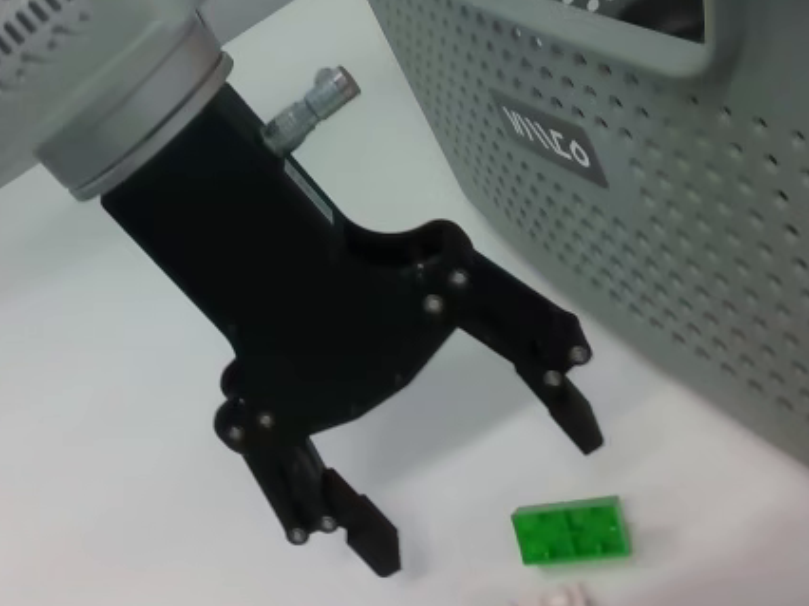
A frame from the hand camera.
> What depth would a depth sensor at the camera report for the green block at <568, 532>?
~35.2 cm
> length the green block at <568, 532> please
~3.2 cm
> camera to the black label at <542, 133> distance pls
~35.6 cm
